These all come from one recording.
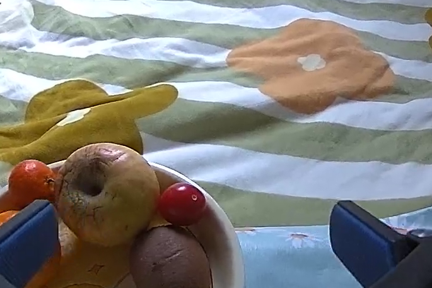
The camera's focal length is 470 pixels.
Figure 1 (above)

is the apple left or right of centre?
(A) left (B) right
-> (A)
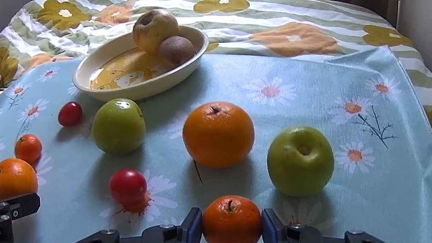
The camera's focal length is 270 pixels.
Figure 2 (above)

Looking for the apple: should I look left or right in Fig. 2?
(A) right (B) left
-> (A)
